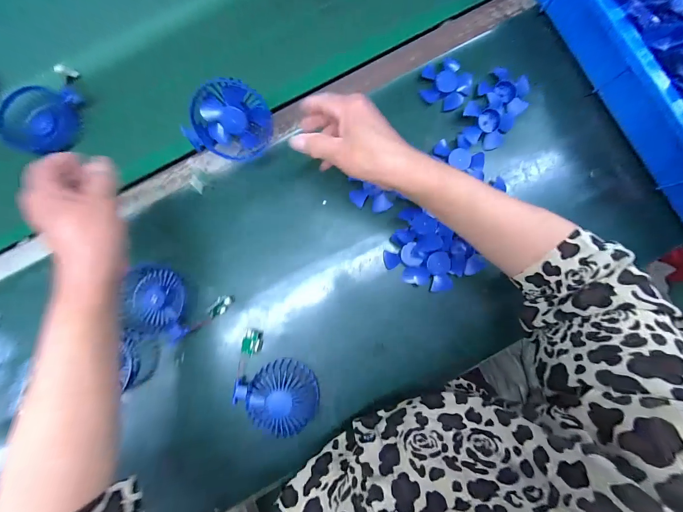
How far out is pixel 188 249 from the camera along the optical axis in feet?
1.286

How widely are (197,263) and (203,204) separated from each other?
7.8 centimetres

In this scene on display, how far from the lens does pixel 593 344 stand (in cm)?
23.9

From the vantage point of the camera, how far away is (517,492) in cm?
20.3

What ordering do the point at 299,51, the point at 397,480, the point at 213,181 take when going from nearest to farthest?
1. the point at 397,480
2. the point at 213,181
3. the point at 299,51

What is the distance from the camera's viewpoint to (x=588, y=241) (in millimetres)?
262

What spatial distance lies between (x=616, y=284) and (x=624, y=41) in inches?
12.41

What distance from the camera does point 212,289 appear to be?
39.3 cm

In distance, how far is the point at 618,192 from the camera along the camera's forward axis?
16.81 inches

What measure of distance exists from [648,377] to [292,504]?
0.966 feet

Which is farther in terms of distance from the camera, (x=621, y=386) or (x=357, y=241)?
(x=357, y=241)

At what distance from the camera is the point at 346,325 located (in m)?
0.412

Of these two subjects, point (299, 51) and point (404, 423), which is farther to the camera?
point (299, 51)

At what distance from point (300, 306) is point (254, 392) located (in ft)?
0.394

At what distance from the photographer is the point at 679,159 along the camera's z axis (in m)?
0.361

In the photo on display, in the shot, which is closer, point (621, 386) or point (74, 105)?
point (621, 386)

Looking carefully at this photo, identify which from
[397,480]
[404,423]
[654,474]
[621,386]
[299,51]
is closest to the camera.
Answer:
[654,474]

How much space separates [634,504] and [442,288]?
25.2 centimetres

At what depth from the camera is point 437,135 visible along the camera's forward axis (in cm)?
42.1

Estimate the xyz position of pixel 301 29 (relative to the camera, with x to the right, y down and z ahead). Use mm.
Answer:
(-62, -353, 460)

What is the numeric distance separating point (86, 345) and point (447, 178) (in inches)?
14.21

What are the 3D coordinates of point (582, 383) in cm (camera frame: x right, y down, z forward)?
(18.6, 9.9, 22.8)

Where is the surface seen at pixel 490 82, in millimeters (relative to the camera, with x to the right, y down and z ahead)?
(213, -248, 421)
